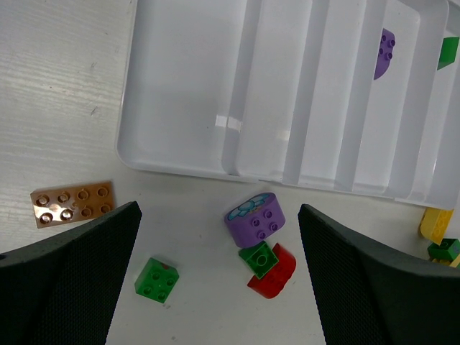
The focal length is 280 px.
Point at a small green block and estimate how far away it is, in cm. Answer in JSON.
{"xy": [157, 279], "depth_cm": 27.1}
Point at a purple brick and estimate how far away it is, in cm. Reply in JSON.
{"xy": [257, 218], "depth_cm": 28.3}
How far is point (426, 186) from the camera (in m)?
0.436
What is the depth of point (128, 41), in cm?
24.9
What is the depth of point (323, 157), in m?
0.351
